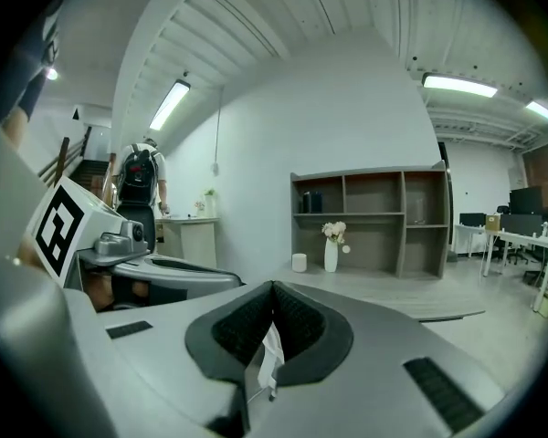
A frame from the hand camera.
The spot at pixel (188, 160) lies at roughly 179.0 cm from the camera.
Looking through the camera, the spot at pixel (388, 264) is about 64.2 cm away.
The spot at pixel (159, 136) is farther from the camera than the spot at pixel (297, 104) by 134.4 cm.
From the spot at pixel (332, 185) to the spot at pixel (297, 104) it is 72.7 cm.
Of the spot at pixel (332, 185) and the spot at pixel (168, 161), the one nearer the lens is the spot at pixel (332, 185).
